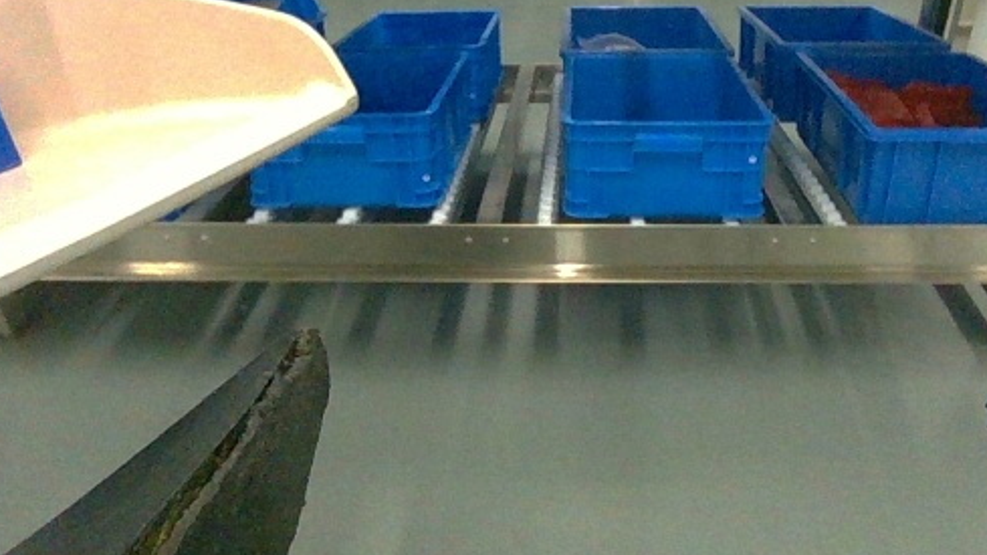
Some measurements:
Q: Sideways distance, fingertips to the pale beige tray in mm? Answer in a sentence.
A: Taken left-right from the claw, the pale beige tray is located 172 mm to the left.
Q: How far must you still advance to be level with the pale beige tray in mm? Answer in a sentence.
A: The forward distance from the fingertips along the tool axis to the pale beige tray is 199 mm.
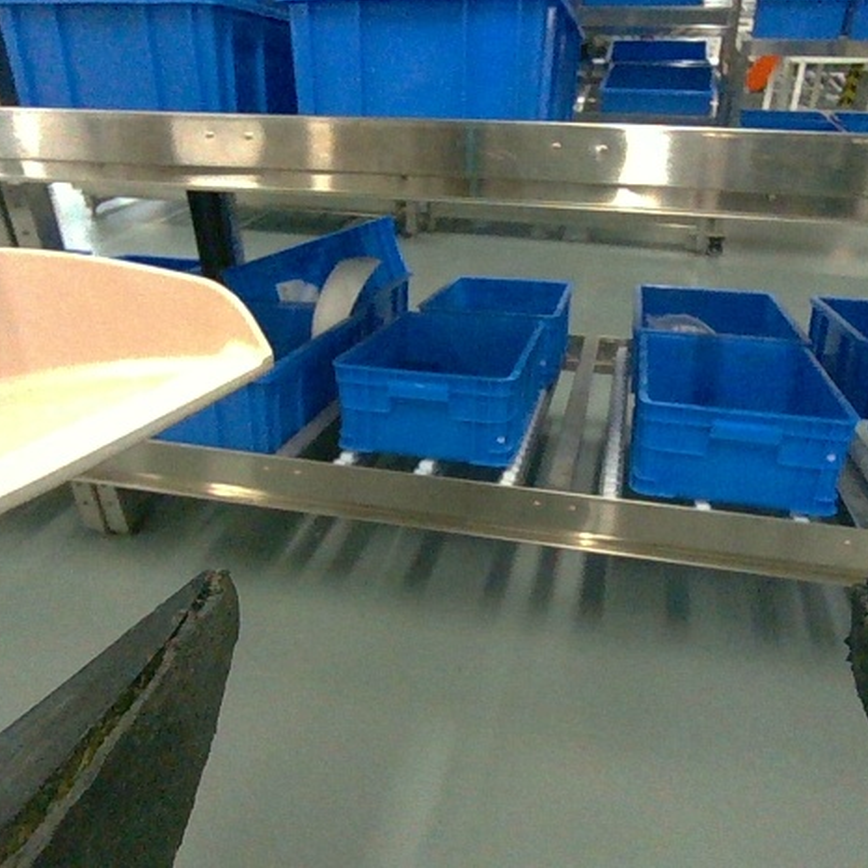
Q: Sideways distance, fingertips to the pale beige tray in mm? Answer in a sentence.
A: Taken left-right from the claw, the pale beige tray is located 172 mm to the left.
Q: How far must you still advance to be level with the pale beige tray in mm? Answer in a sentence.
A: The forward distance from the fingertips along the tool axis to the pale beige tray is 201 mm.
